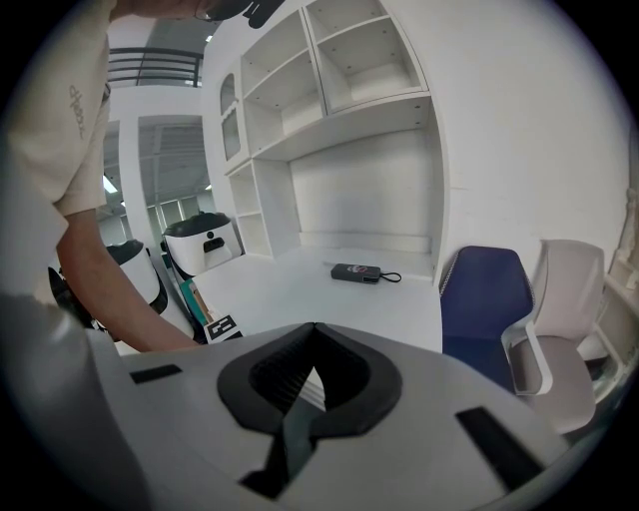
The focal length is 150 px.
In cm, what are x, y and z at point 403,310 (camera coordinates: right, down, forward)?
(20.9, 14.3, 32.2)

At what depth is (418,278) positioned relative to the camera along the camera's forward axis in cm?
41.5

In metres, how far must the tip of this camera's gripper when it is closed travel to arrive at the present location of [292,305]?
0.32

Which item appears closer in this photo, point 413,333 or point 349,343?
point 349,343

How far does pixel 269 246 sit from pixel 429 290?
2.303ft

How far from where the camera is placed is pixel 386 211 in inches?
23.52

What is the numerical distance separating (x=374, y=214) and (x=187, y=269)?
123.6cm

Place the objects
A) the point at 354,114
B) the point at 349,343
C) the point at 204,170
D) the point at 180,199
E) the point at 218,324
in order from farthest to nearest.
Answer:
the point at 180,199
the point at 204,170
the point at 354,114
the point at 218,324
the point at 349,343

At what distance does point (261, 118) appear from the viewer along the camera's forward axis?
585 millimetres

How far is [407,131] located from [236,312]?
0.86 meters

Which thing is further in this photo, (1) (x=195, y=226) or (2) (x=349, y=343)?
(1) (x=195, y=226)

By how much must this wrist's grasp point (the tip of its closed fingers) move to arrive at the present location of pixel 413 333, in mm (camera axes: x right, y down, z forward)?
(206, 116, 150)

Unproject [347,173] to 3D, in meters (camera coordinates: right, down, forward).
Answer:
(0.140, -0.355, 0.630)

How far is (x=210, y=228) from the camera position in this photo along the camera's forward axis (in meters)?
0.97

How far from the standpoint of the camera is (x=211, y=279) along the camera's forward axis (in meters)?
0.64

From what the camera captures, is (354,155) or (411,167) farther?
(354,155)

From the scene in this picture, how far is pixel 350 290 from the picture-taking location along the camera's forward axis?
43.3 centimetres

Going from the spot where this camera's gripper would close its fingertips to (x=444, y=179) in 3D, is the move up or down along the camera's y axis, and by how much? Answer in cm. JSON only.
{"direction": "up", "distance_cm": 22.4}

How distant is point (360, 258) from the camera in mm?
611

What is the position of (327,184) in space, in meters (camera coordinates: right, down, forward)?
(0.054, -0.333, 0.708)

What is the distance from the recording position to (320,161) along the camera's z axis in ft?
2.23

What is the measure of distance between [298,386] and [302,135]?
2.070 ft

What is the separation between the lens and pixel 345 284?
46.5cm

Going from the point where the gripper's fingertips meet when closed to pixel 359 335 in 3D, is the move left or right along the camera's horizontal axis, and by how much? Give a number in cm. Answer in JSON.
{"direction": "right", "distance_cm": 3.5}

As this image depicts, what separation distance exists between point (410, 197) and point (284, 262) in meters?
0.62

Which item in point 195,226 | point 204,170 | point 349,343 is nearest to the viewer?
point 349,343

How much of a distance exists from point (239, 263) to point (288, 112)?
0.89m
